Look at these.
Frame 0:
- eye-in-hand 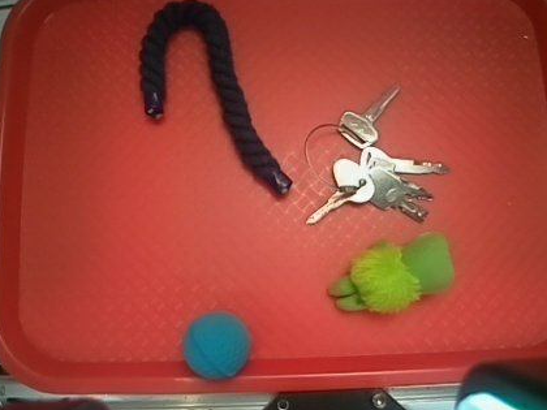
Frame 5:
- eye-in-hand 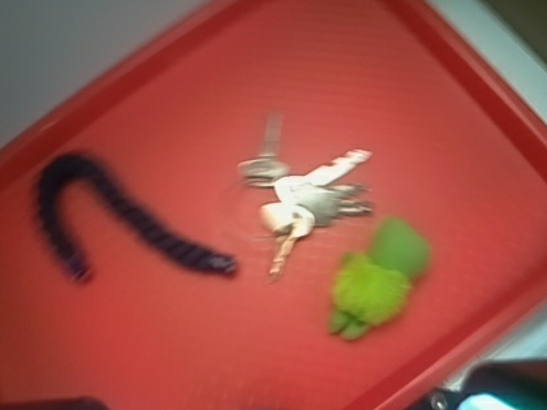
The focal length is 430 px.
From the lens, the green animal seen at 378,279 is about 246 mm away.
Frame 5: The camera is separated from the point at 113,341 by 281 mm.
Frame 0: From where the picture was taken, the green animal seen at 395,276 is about 263 mm away.
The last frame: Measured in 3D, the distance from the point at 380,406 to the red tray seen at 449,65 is 226 mm.
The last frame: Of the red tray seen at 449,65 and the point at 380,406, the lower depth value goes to the point at 380,406.
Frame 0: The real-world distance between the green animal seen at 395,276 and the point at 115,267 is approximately 185 mm.
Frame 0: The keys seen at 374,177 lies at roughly 294 mm from the camera.
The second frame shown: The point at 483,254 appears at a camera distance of 259 mm.
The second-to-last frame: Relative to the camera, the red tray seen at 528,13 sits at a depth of 319 mm.
